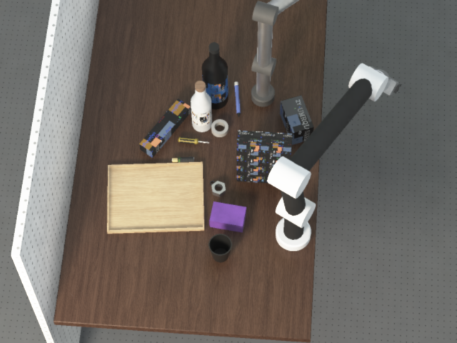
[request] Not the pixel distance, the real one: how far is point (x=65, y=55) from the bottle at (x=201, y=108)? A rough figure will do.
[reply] Roughly 0.4 m
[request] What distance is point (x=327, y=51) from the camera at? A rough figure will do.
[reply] Roughly 4.8 m
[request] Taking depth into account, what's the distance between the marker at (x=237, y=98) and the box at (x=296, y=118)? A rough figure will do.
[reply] Roughly 0.2 m
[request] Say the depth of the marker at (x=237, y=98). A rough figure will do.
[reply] Roughly 3.9 m
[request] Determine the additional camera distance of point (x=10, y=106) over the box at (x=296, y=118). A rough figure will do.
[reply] Roughly 0.8 m
